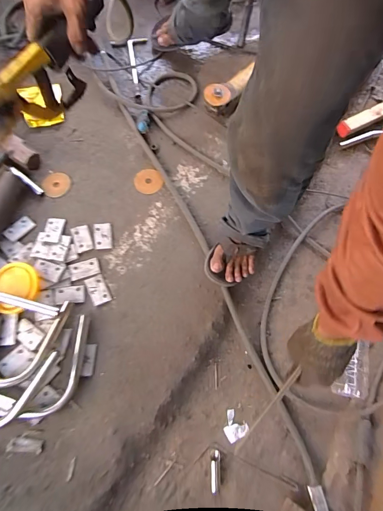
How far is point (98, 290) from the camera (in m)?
0.80
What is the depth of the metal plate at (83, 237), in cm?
84.1
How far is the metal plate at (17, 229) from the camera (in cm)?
84.5
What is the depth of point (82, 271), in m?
0.81
